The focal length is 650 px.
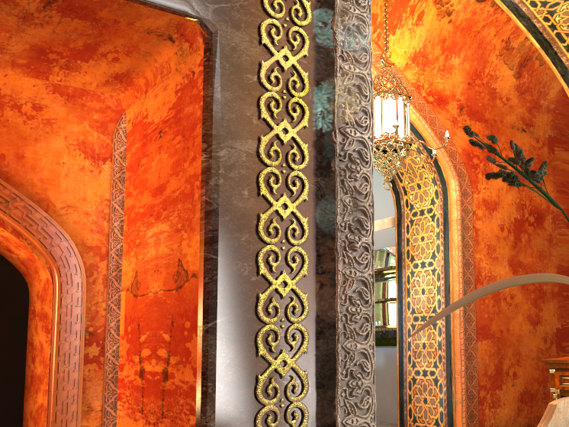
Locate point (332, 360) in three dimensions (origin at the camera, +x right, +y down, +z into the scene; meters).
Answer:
(0.22, 0.68, 2.99)

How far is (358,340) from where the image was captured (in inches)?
117

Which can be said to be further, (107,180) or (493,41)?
(493,41)

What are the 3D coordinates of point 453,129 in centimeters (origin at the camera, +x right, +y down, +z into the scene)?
(207, -107, 800)

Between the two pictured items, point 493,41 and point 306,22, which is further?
point 493,41

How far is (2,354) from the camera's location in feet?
20.2

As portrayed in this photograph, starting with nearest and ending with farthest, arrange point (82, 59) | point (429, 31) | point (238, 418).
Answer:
point (238, 418) < point (82, 59) < point (429, 31)

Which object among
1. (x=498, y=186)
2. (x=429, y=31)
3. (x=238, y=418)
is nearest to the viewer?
(x=238, y=418)

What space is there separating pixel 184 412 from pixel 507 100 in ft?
23.0

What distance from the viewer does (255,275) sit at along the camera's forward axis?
113 inches

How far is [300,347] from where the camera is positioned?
115 inches

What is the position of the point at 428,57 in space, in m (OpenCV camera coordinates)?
(1.67, -1.88, 7.77)

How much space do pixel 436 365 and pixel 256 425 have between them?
215 inches

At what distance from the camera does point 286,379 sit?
2.87 metres

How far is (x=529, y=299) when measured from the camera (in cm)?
825

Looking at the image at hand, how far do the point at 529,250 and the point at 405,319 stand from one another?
6.36ft

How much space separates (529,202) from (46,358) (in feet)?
19.8

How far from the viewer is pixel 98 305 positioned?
18.9ft

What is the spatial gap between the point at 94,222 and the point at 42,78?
7.51ft

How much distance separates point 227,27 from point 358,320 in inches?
55.8

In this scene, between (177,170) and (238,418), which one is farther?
(177,170)

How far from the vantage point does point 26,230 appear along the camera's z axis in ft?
18.3

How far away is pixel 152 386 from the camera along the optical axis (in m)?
3.19
